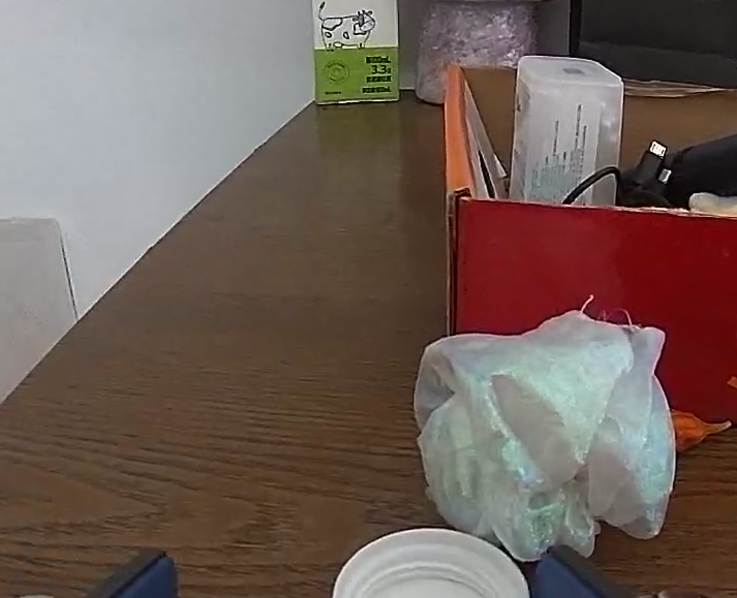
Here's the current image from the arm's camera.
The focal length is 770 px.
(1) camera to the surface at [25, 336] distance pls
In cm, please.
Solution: That's 97.9 cm.
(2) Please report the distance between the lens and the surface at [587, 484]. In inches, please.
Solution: Looks like 6.1 in.
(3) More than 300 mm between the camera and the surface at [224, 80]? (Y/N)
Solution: Y.
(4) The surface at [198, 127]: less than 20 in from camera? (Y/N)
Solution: N.
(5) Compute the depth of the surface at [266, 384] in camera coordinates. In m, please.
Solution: Roughly 0.262 m.
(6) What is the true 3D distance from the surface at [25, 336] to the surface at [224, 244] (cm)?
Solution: ~72.4 cm
